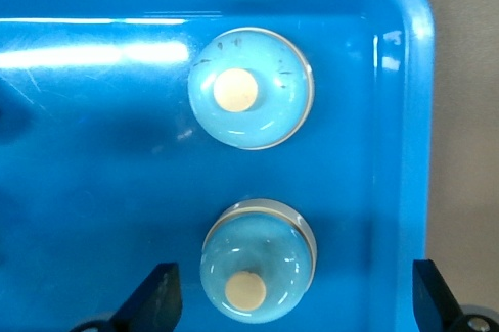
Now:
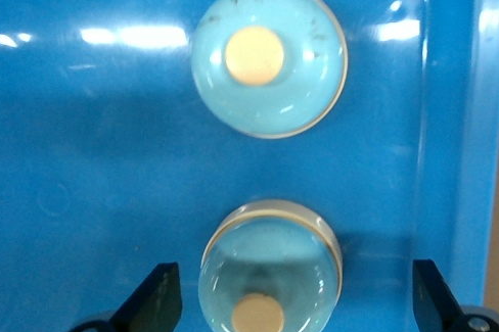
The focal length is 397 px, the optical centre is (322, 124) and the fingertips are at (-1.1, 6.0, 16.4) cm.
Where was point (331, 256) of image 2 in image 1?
[305, 242]
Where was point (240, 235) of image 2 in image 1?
[232, 228]
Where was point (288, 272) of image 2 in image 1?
[269, 255]
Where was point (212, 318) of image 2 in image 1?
[211, 293]
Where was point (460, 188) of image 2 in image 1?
[402, 181]
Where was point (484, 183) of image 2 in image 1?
[419, 176]
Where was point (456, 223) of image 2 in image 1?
[401, 207]
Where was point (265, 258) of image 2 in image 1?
[251, 245]
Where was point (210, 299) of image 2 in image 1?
[209, 279]
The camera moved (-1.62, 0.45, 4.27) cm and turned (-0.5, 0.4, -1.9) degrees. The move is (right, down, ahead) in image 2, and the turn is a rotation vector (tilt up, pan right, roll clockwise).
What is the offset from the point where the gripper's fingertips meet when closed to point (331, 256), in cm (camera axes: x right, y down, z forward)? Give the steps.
Same point in image 1: (305, 242)
Lens distortion: small
Without the rotation = (305, 242) rotated by (0.5, -0.4, 1.9) degrees = (298, 238)
Shift in x = 298 - 331 = -33 px
Pixels from centre = 298 - 322 = -24 px
Depth = (focal length * move right - pixels from centre * move ahead) / shift = (397 * (-1.62) - (-24) * 4.27) / (-33) = (-643.14 - (-102.48)) / (-33) = -540.66 / (-33) = 16.4 cm
Right of the camera = (x - centre x) * depth / focal length = (331 - 322) * 16.4 / 397 = 0.4 cm
Down from the camera = (y - centre y) * depth / focal length = (256 - 124) * 16.4 / 397 = 5.5 cm
Offset = (right, down, depth) - fingertips = (0.4, 5.5, 16.4) - (-1.1, 6.0, 16.4) = (1.5, -0.5, 0.0) cm
Between the fingers? yes
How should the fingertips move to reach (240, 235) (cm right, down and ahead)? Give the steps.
Same point in image 1: (232, 228)
Lens distortion: small
Without the rotation = (232, 228) rotated by (0.5, -0.4, 1.9) degrees = (226, 221)
Shift in x = 226 - 240 = -14 px
Pixels from centre = 226 - 322 = -96 px
Depth = (focal length * move right - pixels from centre * move ahead) / shift = (397 * (-1.62) - (-96) * 4.27) / (-14) = (-643.14 - (-409.92)) / (-14) = -233.22 / (-14) = 16.7 cm
Right of the camera = (x - centre x) * depth / focal length = (240 - 322) * 16.7 / 397 = -3.4 cm
Down from the camera = (y - centre y) * depth / focal length = (235 - 124) * 16.7 / 397 = 4.7 cm
Offset = (right, down, depth) - fingertips = (-3.4, 4.7, 16.7) - (-1.1, 6.0, 16.4) = (-2.3, -1.3, 0.3) cm
Between the fingers? maybe
